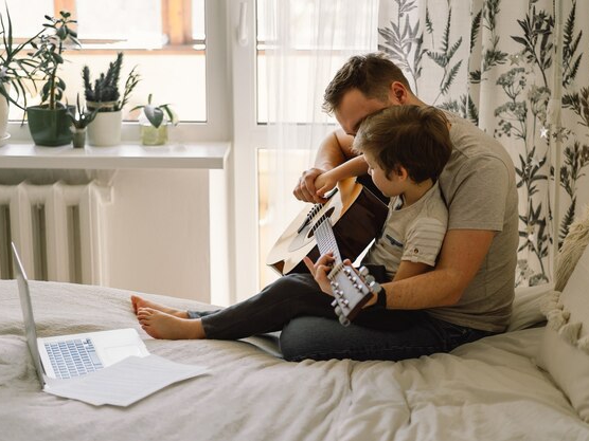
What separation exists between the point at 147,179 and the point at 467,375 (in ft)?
4.82

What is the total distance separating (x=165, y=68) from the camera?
2911 millimetres

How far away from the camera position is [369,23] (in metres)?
2.65

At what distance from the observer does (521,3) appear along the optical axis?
2440mm

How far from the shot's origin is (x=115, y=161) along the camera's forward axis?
2687 millimetres

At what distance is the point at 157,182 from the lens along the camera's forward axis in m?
2.81

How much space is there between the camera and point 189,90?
9.64 ft

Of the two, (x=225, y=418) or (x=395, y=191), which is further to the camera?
(x=395, y=191)

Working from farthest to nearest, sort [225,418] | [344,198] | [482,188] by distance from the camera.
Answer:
1. [344,198]
2. [482,188]
3. [225,418]

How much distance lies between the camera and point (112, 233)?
2.84 meters

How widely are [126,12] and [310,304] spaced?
141cm

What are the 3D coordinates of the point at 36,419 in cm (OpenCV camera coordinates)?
(-43, 33, 146)

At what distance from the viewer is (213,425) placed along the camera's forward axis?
4.71 feet

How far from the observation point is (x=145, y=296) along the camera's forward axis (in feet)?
7.04

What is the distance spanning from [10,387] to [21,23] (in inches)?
64.4

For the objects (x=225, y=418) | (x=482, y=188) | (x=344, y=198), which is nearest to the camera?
(x=225, y=418)

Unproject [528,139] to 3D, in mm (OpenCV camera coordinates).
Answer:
(669, -234, 2514)

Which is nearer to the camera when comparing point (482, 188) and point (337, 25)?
point (482, 188)

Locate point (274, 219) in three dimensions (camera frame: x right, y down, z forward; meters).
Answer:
(-0.06, 0.00, 2.82)

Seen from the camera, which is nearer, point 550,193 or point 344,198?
point 344,198

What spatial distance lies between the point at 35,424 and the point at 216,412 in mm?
297

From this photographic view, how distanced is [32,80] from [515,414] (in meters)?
1.97

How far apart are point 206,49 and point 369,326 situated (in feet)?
4.56
